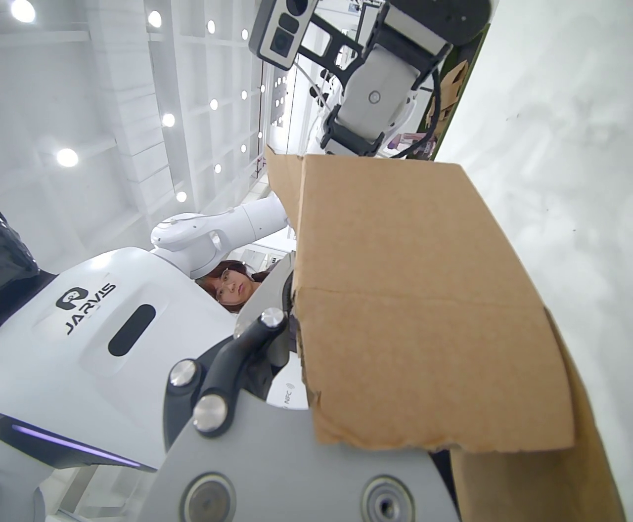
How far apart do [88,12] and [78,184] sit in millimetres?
2210

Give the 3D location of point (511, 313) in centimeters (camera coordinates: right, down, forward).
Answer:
(6.5, 2.0, 7.0)

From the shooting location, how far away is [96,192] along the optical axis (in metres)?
3.47

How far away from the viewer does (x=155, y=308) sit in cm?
31.6

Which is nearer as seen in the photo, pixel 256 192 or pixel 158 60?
pixel 158 60

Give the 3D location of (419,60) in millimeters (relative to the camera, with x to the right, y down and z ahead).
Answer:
(73, -124, 144)

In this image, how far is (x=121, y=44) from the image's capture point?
2.97m

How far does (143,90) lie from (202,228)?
4528mm

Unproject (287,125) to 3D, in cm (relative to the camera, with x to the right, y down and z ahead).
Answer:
(-53.6, -333.7, 621.6)

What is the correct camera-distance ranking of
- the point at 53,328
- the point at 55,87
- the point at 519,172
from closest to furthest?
the point at 53,328 → the point at 519,172 → the point at 55,87

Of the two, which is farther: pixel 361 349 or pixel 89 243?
pixel 89 243

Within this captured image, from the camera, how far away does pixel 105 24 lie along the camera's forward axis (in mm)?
2715

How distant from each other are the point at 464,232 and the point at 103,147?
476.8 cm

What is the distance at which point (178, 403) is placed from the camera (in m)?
0.07

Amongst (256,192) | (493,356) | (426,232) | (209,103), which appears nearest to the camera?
(493,356)

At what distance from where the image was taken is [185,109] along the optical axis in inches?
168.44

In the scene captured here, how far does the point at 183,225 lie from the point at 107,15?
438.0 cm

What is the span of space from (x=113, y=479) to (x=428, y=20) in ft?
15.23

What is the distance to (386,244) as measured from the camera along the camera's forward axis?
8.0 cm

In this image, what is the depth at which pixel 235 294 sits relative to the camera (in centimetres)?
89.7

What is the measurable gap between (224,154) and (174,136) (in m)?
1.45

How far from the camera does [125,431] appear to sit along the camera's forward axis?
24.6 cm

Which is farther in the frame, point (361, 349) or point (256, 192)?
point (256, 192)
